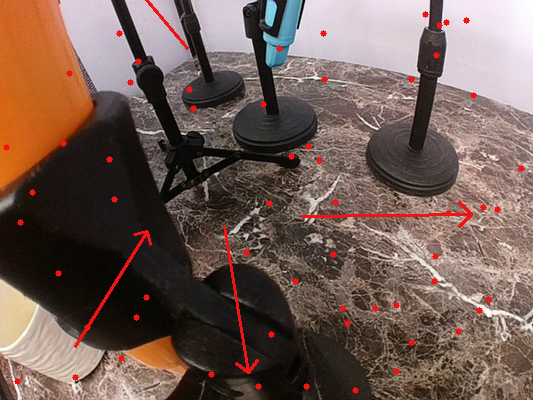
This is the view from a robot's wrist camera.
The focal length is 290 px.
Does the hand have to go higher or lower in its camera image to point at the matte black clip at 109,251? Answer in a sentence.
The gripper, to aim squarely at the matte black clip at 109,251, must move in the image up.
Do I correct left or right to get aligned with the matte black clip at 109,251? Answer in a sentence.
With the gripper as reference, the matte black clip at 109,251 sits to the left.
